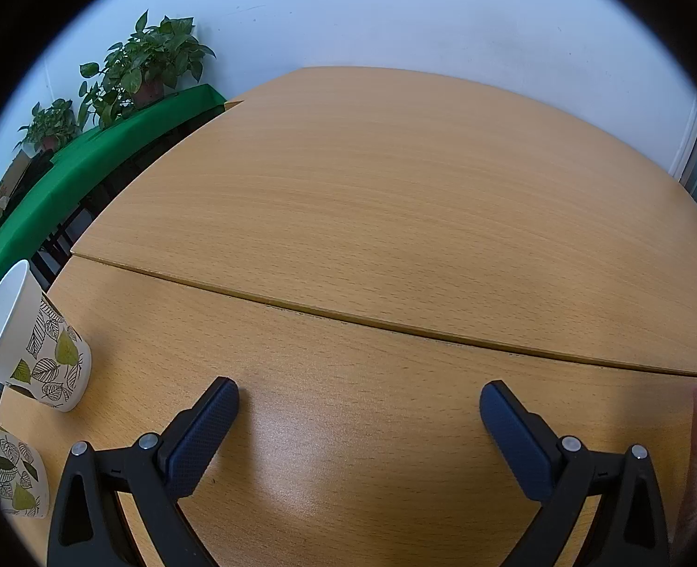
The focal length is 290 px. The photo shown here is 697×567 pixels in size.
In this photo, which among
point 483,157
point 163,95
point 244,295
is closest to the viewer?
point 244,295

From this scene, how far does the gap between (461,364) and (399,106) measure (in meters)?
0.36

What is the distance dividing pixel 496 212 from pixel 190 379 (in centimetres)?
21.7

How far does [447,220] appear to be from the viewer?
17.6 cm

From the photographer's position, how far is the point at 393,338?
126 millimetres

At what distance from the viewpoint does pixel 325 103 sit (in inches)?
13.99

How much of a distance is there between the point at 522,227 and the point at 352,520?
0.20 m

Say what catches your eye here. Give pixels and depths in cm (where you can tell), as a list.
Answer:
- green-covered bench [100, 146]
- wooden table [379, 197]: 19.3 cm

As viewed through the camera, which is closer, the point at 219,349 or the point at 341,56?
the point at 219,349

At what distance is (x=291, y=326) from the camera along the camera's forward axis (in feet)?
0.43

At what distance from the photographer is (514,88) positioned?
55.1 centimetres

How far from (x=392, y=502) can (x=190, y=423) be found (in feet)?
0.25

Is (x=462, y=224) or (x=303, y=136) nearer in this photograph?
(x=462, y=224)

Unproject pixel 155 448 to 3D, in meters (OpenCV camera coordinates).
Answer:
(-0.058, 0.048, 0.061)

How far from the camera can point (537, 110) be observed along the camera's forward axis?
450 millimetres

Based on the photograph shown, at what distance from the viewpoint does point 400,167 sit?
0.722 ft

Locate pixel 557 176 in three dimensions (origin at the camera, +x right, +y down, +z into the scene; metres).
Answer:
(0.224, -0.119, 0.234)

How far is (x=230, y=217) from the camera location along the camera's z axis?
0.608ft
